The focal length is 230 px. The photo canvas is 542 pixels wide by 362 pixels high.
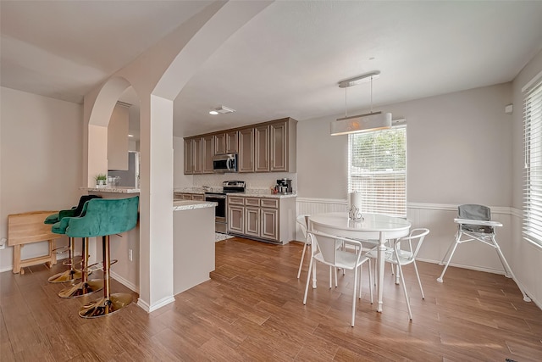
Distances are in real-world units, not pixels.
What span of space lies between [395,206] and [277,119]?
277cm

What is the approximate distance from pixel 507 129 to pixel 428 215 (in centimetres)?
149

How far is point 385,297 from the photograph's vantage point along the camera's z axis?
2430mm

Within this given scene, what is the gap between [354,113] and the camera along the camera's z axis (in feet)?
13.5

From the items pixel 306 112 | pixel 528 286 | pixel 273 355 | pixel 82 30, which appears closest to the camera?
pixel 273 355

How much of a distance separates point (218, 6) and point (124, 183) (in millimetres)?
5765

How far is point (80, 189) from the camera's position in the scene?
324 cm

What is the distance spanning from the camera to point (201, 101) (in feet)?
11.9

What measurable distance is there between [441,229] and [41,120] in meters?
6.17

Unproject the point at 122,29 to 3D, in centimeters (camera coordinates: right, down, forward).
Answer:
(-126, -128, 191)

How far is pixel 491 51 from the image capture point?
7.32ft

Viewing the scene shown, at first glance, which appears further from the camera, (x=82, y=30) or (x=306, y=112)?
(x=306, y=112)

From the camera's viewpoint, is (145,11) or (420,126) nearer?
(145,11)

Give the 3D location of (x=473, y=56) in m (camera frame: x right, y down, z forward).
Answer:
(2.08, -1.28, 2.32)

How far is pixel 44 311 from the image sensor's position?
2.10 metres

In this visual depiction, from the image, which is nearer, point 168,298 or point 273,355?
point 273,355

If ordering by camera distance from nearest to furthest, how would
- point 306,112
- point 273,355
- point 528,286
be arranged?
point 273,355 < point 528,286 < point 306,112

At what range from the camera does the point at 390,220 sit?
2.63 m

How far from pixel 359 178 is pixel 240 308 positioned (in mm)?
2996

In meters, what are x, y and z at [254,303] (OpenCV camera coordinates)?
(-0.17, 1.25, 2.31)

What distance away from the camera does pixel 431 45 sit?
2104 millimetres

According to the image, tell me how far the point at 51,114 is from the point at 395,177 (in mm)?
5520

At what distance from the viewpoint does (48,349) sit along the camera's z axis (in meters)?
1.65
